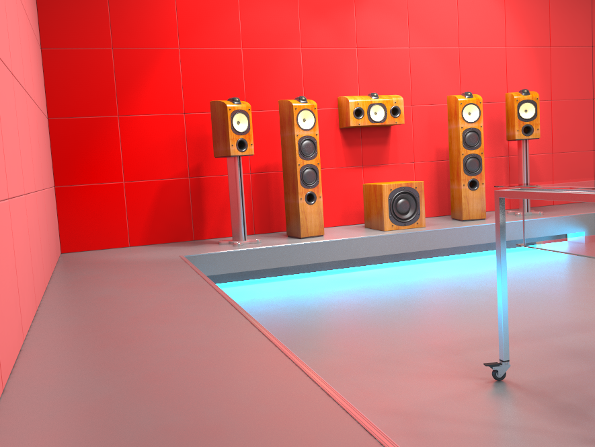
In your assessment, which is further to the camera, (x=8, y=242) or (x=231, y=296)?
(x=231, y=296)

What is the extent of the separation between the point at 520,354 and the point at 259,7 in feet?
11.4

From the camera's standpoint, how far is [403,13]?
204 inches

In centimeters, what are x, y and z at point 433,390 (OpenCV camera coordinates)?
(47, 58, 208)

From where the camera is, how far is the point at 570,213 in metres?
5.03

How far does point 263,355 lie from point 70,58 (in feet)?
11.1

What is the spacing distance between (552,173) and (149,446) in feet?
17.8

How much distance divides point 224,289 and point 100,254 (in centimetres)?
97

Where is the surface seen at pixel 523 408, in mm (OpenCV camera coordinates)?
(708, 581, 1895)

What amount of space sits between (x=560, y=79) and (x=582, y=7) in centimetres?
72

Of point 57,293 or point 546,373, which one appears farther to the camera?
point 57,293

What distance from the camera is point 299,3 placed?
16.0 feet

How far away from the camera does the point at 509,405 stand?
6.32ft

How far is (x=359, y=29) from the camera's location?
505cm

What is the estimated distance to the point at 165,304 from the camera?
2.52 metres

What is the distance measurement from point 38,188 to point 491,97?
4081 mm

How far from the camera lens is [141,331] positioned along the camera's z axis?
2.11 m

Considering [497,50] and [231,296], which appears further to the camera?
[497,50]

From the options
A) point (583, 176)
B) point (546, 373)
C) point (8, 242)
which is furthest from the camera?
point (583, 176)

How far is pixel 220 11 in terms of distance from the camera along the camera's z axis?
15.3ft

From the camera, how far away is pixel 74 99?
4356mm

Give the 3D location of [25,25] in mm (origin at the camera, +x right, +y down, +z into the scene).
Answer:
(-1482, -1077, 3199)

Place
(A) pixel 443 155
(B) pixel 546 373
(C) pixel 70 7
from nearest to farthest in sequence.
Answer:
(B) pixel 546 373 < (C) pixel 70 7 < (A) pixel 443 155
